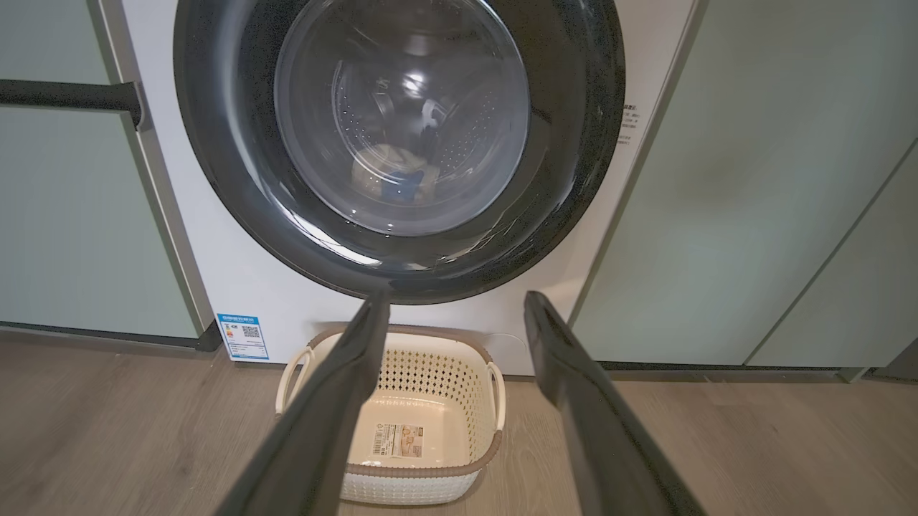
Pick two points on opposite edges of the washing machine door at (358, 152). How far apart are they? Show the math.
Actual size: about 46.2 cm
Edge pixels: (195, 152), (612, 152)
Size in pixels = 612 - 195 = 417 px
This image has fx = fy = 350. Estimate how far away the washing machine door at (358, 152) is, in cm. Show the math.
Depth = focal length * actual size / size in pixels = 350 * 46.2 / 417 = 38.8 cm
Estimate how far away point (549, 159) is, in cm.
40.6
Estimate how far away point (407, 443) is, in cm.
56.4
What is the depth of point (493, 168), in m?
0.445
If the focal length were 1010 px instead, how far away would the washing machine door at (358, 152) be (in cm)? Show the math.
Depth = focal length * actual size / size in pixels = 1010 * 46.2 / 417 = 111.9 cm
